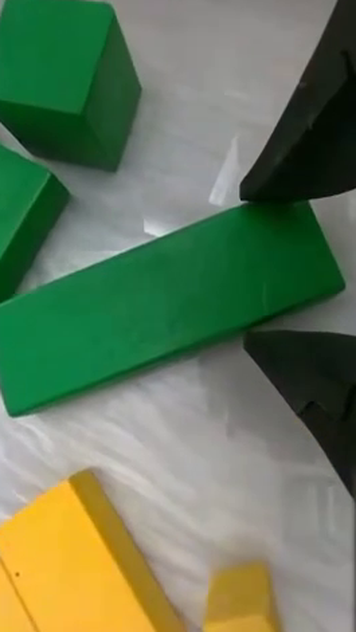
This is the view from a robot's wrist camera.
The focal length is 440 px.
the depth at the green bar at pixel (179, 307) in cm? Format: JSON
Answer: {"estimate_cm": 10.7}
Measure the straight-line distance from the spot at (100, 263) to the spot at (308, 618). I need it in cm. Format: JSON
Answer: {"estimate_cm": 10.0}
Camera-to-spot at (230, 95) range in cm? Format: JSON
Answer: {"estimate_cm": 11.5}
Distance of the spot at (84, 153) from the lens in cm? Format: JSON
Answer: {"estimate_cm": 11.9}
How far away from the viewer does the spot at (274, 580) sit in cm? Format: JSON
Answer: {"estimate_cm": 10.5}
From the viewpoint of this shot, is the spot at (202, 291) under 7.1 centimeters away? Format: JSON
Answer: {"estimate": false}
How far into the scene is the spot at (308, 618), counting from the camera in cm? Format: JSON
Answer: {"estimate_cm": 10.2}
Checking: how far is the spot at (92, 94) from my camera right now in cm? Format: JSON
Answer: {"estimate_cm": 10.3}
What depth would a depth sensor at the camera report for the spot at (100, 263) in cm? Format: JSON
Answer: {"estimate_cm": 11.1}
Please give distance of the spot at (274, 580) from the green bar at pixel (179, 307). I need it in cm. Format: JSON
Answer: {"estimate_cm": 7.1}
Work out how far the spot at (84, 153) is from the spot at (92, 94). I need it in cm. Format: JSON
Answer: {"estimate_cm": 1.8}
